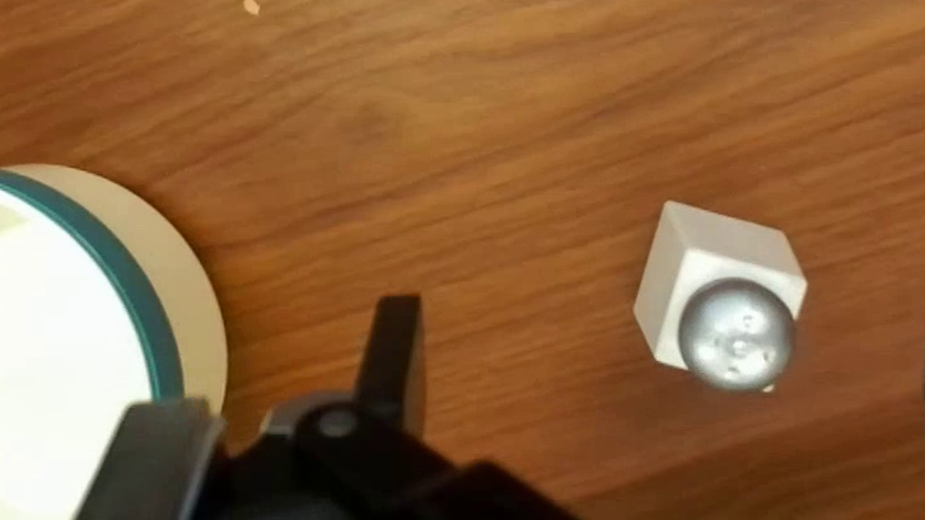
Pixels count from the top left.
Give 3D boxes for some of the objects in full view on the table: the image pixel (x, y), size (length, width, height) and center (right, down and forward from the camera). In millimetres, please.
white block with silver knob: [719, 299]; [35, 34, 79]; [66, 6, 243] mm

